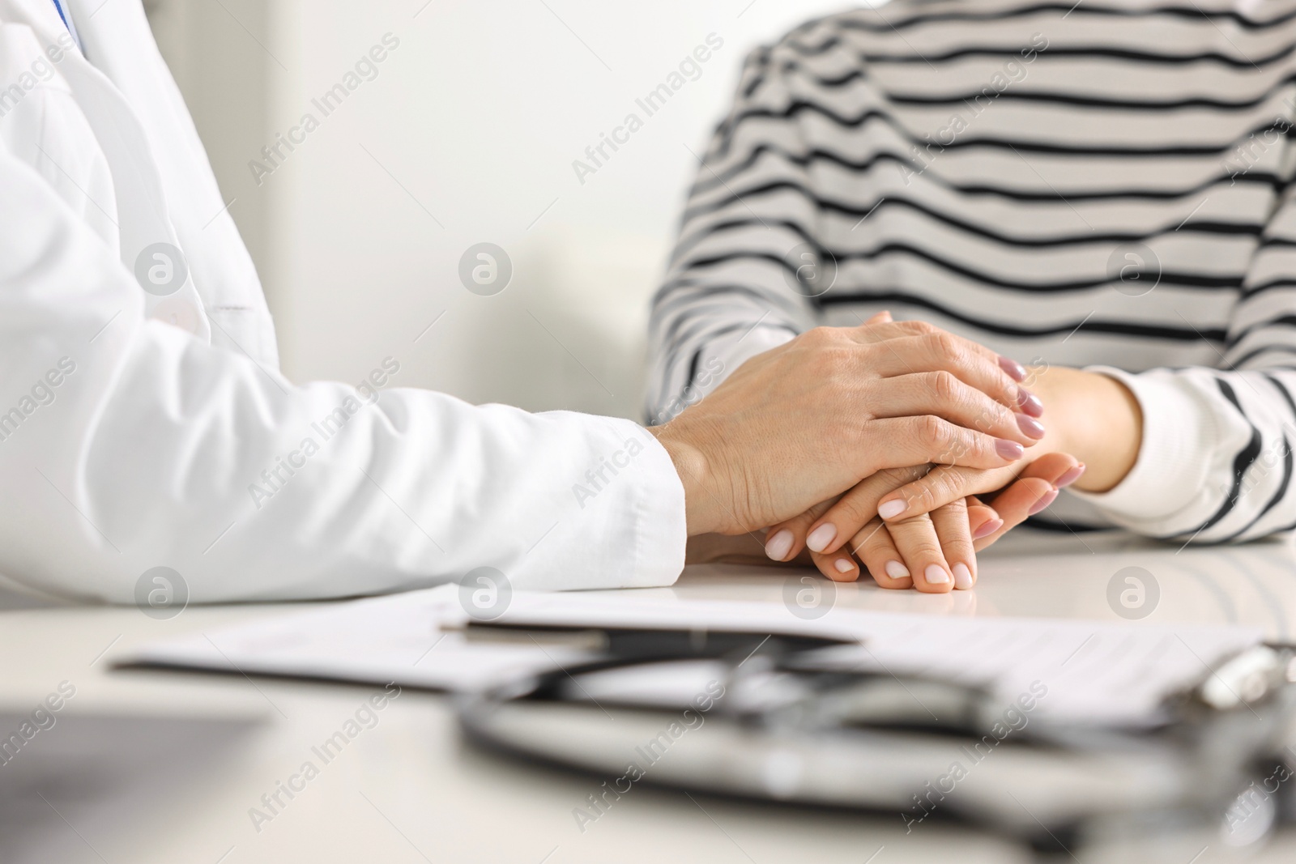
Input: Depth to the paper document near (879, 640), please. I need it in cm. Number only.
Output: 39.9
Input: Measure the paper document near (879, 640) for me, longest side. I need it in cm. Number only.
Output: 31.0
